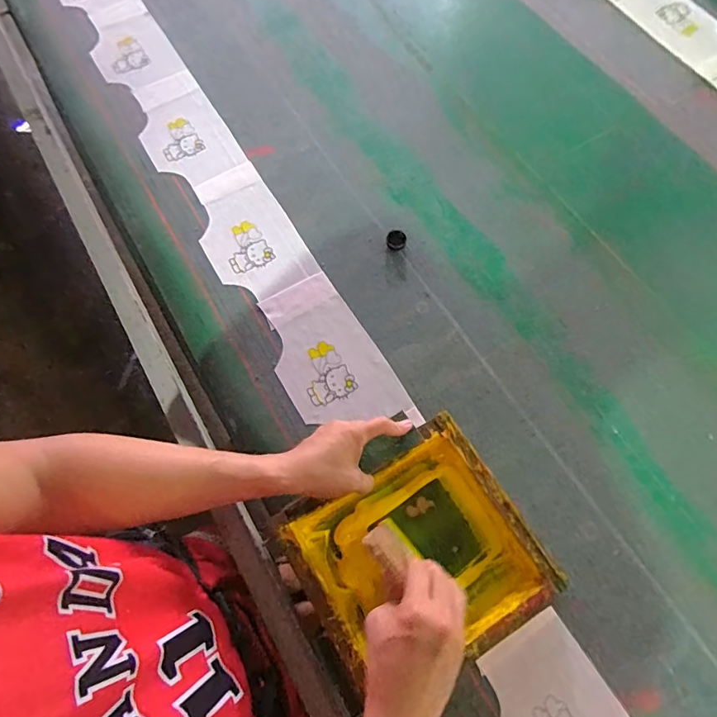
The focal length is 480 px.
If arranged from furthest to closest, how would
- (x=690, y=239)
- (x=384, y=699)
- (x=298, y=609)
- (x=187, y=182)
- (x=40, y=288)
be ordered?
(x=40, y=288) → (x=187, y=182) → (x=690, y=239) → (x=298, y=609) → (x=384, y=699)

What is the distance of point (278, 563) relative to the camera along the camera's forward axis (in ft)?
1.734

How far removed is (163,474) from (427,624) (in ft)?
0.878

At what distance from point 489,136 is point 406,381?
0.450m

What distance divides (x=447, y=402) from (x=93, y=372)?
1653mm

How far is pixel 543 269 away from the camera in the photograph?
707 millimetres

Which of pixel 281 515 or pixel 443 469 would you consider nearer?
pixel 281 515

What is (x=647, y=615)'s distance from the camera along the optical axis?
0.532 m

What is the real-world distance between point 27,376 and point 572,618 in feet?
6.220

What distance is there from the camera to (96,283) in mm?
1891

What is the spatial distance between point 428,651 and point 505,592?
0.641 ft

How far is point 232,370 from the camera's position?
2.117ft

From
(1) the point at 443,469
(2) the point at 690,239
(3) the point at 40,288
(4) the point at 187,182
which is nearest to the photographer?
(1) the point at 443,469

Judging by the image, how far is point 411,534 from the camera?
56.6cm

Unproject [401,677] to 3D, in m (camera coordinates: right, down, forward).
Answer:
(0.034, 0.254, 0.378)

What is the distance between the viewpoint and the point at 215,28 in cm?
91.2

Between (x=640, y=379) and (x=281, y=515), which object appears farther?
(x=640, y=379)

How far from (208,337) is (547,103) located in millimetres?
669

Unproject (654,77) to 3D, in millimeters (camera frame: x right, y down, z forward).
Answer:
(510, -484, 827)

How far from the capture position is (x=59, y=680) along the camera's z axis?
25.0 cm

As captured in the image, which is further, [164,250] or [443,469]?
[164,250]

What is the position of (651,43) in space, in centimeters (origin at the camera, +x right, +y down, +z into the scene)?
(53.2, -57.3, 87.3)

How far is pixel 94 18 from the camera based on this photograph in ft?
3.006
